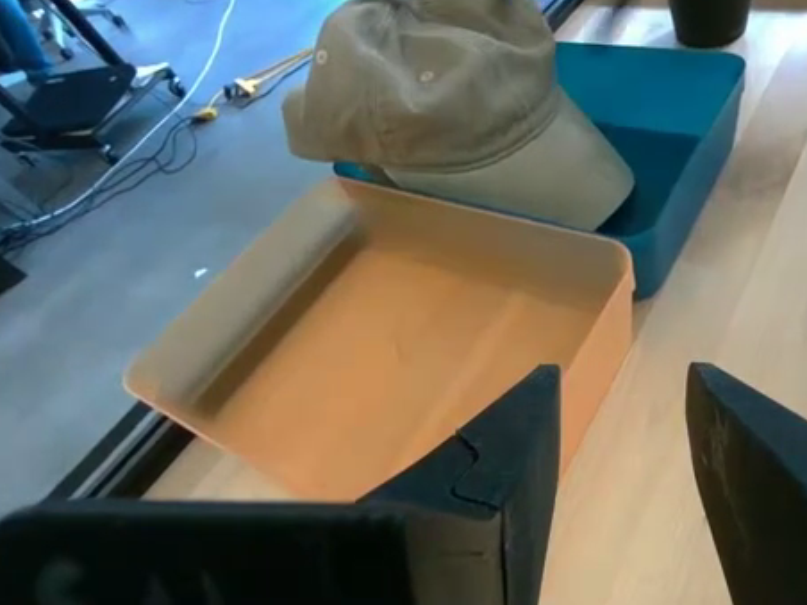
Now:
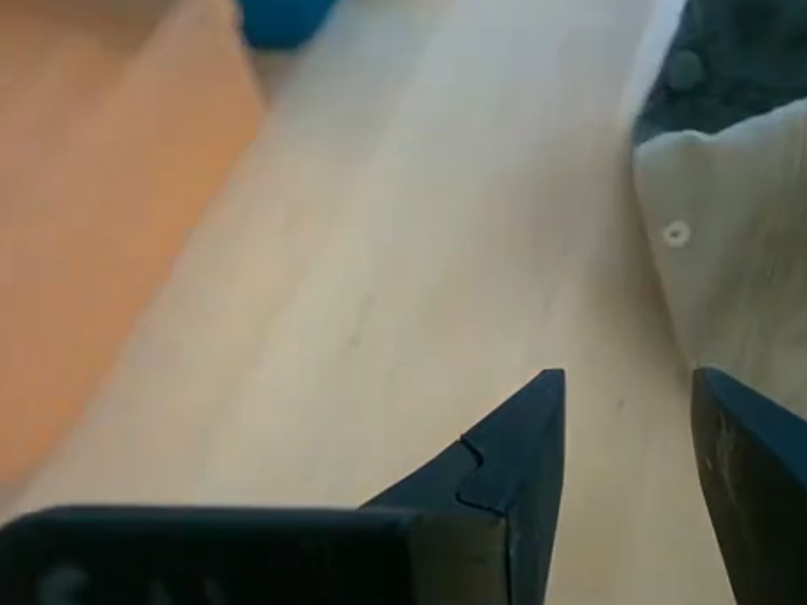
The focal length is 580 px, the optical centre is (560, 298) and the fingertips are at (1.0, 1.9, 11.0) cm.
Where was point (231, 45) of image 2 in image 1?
[629, 306]
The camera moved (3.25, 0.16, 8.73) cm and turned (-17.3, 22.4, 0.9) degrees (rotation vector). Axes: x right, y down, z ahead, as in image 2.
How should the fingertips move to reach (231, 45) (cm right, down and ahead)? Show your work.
In image 1: (629, 306)
Lens distortion: small
Without the rotation = (629, 306) rotated by (17.3, -22.4, -0.9) degrees = (393, 122)
Parallax in x = 393 - 231 = 162 px
Pixels from centre = 393 - 560 = -167 px
Depth = (focal length · move right - pixels from centre · move ahead) / parallax = (580 · 3.25 - (-167) · 8.73) / 162 = (1885 - (-1457.91)) / 162 = 3342.91 / 162 = 20.6 cm
Right of the camera ≈ -11.8 cm
Down from the camera ≈ -9.1 cm
From the fingertips = (right, down, depth) - fingertips = (-11.8, -9.1, 20.6) - (1.0, 1.9, 11.0) = (-12.8, -11.0, 9.6) cm
If I closed now, would that point be between the fingertips? no
